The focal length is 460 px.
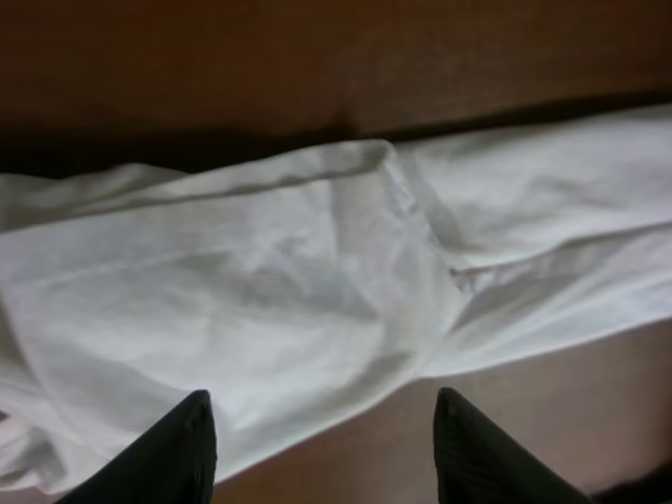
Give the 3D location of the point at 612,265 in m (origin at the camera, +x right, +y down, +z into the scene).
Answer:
(0.174, 0.008, 0.287)

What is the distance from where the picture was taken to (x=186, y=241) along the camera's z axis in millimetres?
183

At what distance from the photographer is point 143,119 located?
181 millimetres

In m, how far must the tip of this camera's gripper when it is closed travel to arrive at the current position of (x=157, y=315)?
0.11

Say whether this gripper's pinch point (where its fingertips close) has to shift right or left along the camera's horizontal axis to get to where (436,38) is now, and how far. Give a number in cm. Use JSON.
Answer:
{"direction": "right", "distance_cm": 4.7}

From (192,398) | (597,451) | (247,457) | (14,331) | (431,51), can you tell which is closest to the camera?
(192,398)

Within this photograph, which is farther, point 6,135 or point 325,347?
point 325,347

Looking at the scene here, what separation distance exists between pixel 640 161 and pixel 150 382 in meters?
0.28

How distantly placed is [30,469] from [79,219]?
0.13 metres

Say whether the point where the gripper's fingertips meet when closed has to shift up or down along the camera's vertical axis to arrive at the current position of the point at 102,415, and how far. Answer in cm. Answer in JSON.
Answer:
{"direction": "down", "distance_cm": 3.4}

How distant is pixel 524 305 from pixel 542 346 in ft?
0.13

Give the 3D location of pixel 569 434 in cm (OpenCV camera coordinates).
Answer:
(18.0, 14.1, 35.1)

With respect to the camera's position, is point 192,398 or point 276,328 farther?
point 276,328

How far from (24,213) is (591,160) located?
0.27 metres

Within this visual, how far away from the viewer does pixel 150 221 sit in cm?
17.6

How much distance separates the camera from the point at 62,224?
163mm

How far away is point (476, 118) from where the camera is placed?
0.22 m

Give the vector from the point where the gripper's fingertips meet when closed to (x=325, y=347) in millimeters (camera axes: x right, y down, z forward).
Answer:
(-2, 12, 121)

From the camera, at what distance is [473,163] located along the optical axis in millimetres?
230

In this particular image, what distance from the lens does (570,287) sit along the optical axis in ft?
0.93

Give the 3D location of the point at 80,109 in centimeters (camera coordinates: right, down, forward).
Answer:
(-9.9, -5.5, 17.4)

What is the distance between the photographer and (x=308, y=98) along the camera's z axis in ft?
0.64

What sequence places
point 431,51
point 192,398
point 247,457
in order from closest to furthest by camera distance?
1. point 192,398
2. point 431,51
3. point 247,457

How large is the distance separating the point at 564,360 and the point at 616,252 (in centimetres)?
8.2

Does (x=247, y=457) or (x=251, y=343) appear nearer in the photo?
(x=251, y=343)

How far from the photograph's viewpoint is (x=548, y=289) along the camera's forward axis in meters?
0.28

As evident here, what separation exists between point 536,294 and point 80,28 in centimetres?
26.8
